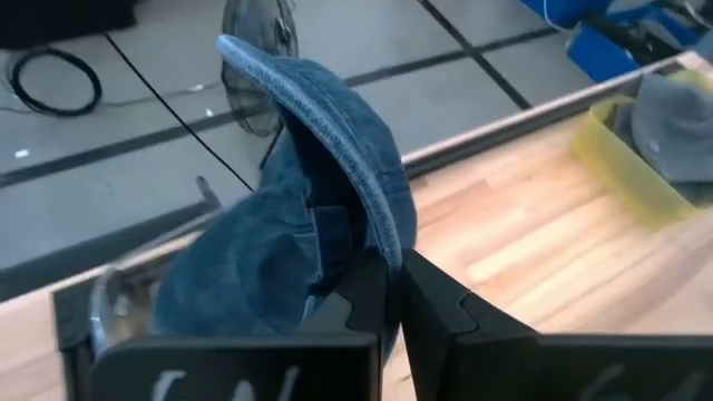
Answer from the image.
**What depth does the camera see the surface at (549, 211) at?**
About 0.49 metres from the camera.

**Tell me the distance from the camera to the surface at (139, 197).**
About 1.38 metres.

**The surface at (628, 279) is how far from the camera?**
The surface at (628, 279) sits about 0.44 metres away.

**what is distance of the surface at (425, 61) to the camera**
It's 2.03 metres away.

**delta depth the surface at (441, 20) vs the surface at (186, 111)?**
0.65 metres.

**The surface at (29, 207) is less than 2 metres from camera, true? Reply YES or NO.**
YES

